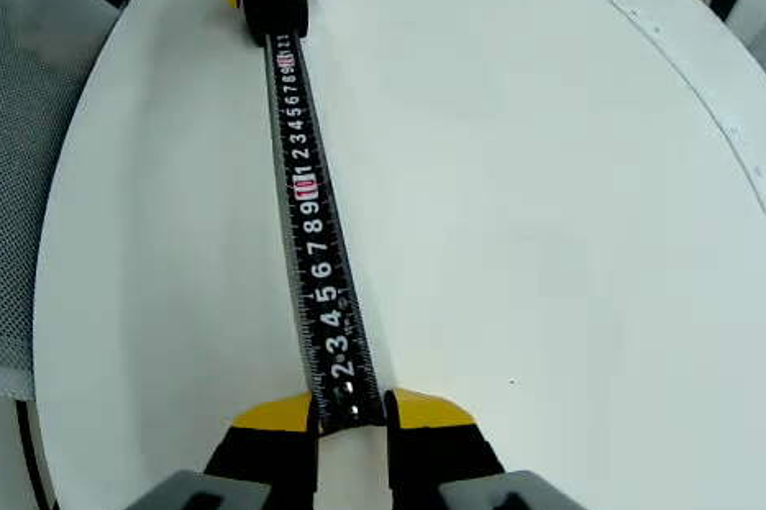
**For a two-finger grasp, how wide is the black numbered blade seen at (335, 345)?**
Around 23 millimetres

